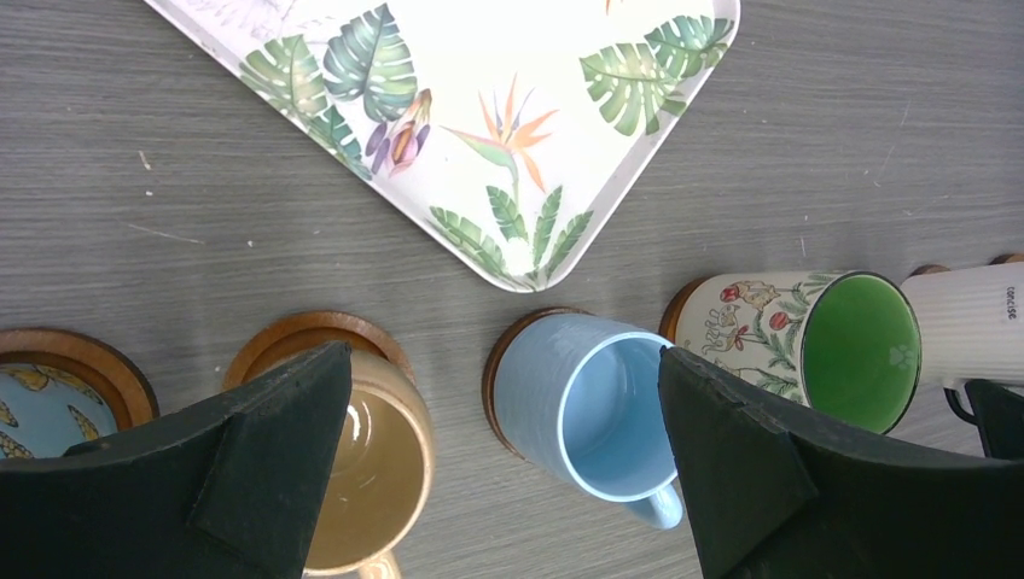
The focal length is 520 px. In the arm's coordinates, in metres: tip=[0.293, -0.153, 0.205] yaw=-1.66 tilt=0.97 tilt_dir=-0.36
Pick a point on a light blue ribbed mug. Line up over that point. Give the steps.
Light blue ribbed mug: pixel (570, 373)
Going straight down, the gripper lands at: (396, 334)
Offset right in the image ≈ 0.072 m
Offset up in the image ≈ -0.018 m
Image right, in the arm's axes = (cos(yaw), sin(yaw)) = (cos(-1.66), sin(-1.66)) = (-0.089, -0.996)
Image up, in the arm's axes = (-sin(yaw), cos(yaw)) = (0.996, -0.089)
Move = offset right × image right + offset up × image up = 0.072 × (-0.089, -0.996) + (-0.018) × (0.996, -0.089) = (-0.024, -0.070) m
New position = tip + move = (0.293, -0.153) + (-0.024, -0.070) = (0.269, -0.223) m
Distance to move = √((-0.024)² + (-0.070)²) = 0.074 m
Lined up before the move (within 0.02 m)? 0.074 ≥ 0.02, so no
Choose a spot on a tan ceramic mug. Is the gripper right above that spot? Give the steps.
Tan ceramic mug: pixel (382, 473)
Going straight down, the gripper lands at: (396, 334)
Offset right in the image ≈ -0.016 m
Offset up in the image ≈ -0.069 m
Image right, in the arm's axes = (cos(yaw), sin(yaw)) = (cos(-1.66), sin(-1.66)) = (-0.089, -0.996)
Image up, in the arm's axes = (-sin(yaw), cos(yaw)) = (0.996, -0.089)
Move = offset right × image right + offset up × image up = -0.016 × (-0.089, -0.996) + (-0.069) × (0.996, -0.089) = (-0.067, 0.022) m
New position = tip + move = (0.293, -0.153) + (-0.067, 0.022) = (0.226, -0.131) m
Distance to move = √((-0.067)² + 0.022²) = 0.071 m
Lined up (within 0.02 m)? 0.071 ≥ 0.02, so no
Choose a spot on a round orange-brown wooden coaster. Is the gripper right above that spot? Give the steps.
Round orange-brown wooden coaster: pixel (65, 350)
Going straight down, the gripper lands at: (396, 334)
Offset right in the image ≈ -0.165 m
Offset up in the image ≈ -0.006 m
Image right, in the arm's axes = (cos(yaw), sin(yaw)) = (cos(-1.66), sin(-1.66)) = (-0.089, -0.996)
Image up, in the arm's axes = (-sin(yaw), cos(yaw)) = (0.996, -0.089)
Move = offset right × image right + offset up × image up = -0.165 × (-0.089, -0.996) + (-0.006) × (0.996, -0.089) = (0.009, 0.165) m
New position = tip + move = (0.293, -0.153) + (0.009, 0.165) = (0.302, 0.012) m
Distance to move = √(0.009² + 0.165²) = 0.165 m
Lined up (within 0.02 m)? 0.165 ≥ 0.02, so no
